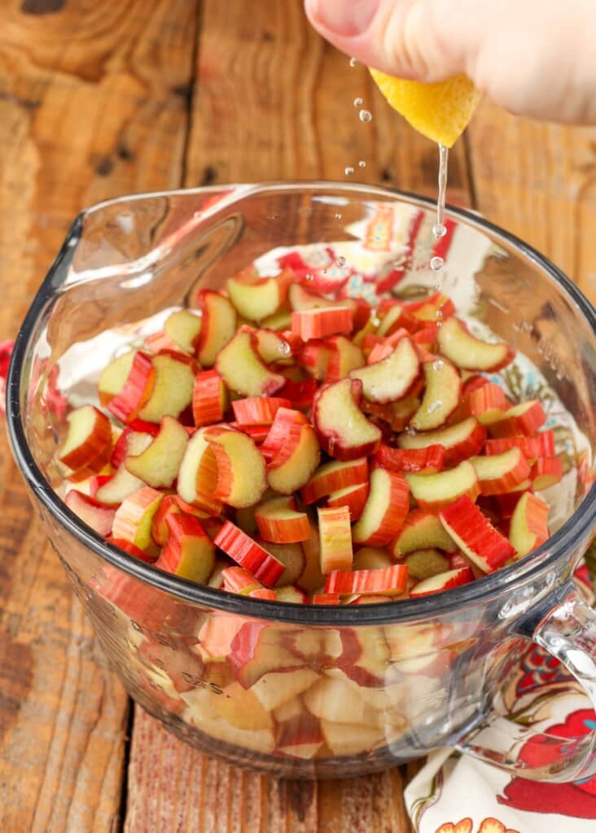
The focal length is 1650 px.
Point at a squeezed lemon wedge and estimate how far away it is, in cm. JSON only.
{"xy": [431, 104], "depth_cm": 48.4}
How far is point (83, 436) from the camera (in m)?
0.544
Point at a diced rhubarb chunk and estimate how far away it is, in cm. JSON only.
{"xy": [450, 440], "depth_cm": 53.4}
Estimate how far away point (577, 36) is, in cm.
42.3
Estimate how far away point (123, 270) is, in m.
0.590
